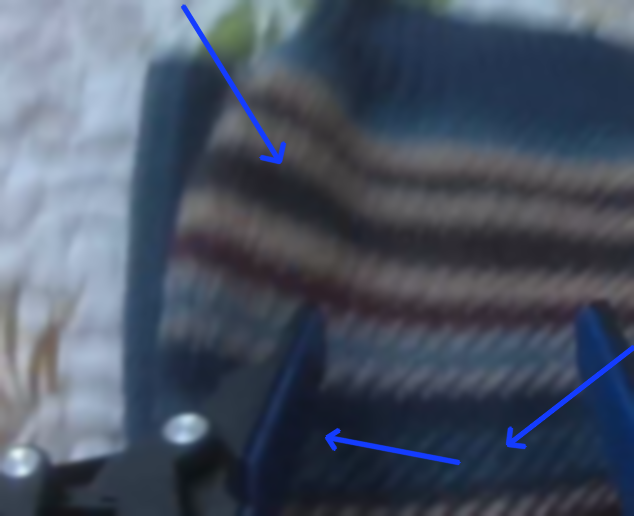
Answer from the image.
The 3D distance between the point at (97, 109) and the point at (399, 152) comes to 10.5 centimetres.
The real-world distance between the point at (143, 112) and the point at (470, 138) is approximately 10.5 centimetres.
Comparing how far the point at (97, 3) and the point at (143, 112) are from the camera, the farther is the point at (97, 3).
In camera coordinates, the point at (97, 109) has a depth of 19.1 centimetres.
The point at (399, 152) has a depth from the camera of 17.5 centimetres.
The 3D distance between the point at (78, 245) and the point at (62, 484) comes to 10.4 centimetres.
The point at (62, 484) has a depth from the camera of 7.9 centimetres.
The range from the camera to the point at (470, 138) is 18.2 centimetres.
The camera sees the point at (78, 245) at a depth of 17.1 centimetres.
